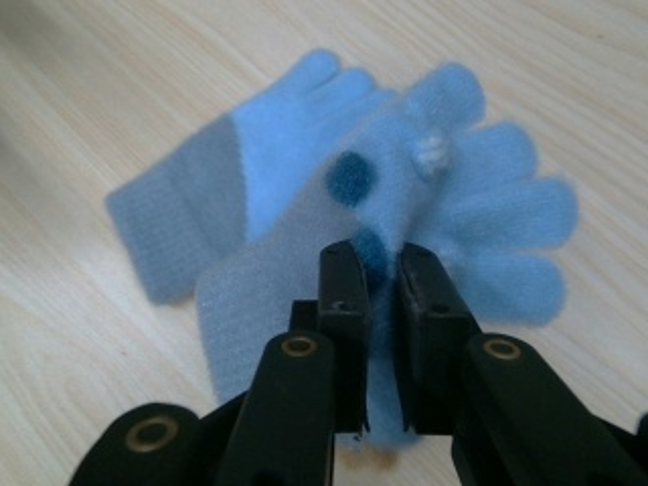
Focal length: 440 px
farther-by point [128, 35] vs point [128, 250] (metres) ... 0.042
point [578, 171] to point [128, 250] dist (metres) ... 0.197
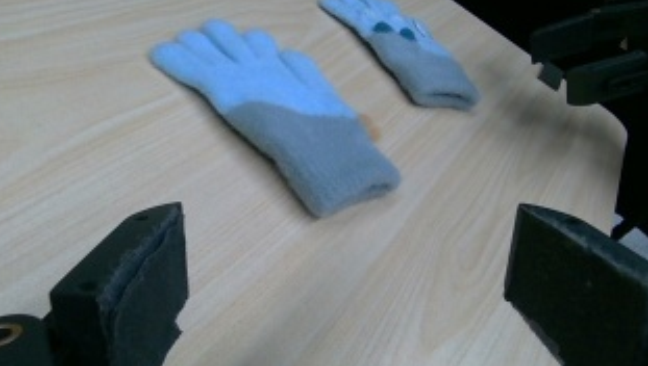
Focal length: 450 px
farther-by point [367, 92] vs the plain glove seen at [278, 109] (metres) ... 0.069
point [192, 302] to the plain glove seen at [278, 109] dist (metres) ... 0.102
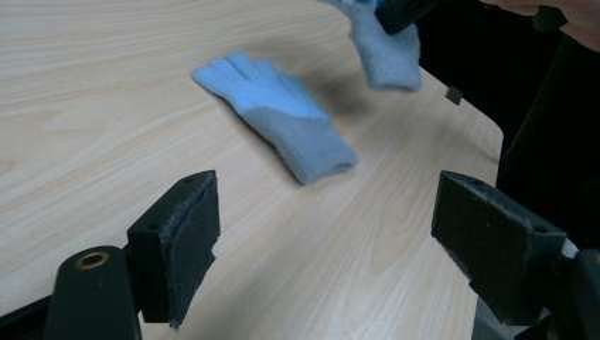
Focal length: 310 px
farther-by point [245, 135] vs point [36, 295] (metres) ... 0.098
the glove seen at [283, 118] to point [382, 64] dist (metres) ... 0.079
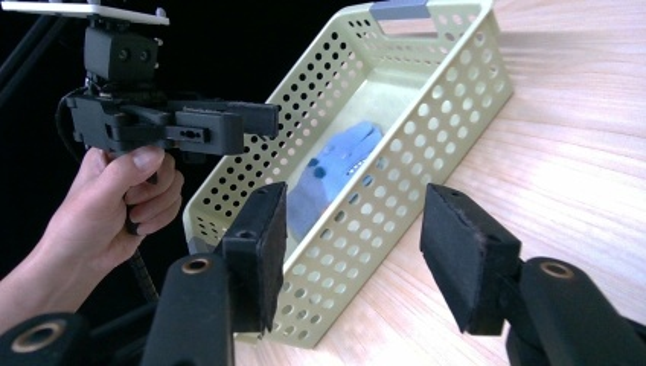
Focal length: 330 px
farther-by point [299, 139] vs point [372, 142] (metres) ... 0.084
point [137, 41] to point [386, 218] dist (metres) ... 0.225
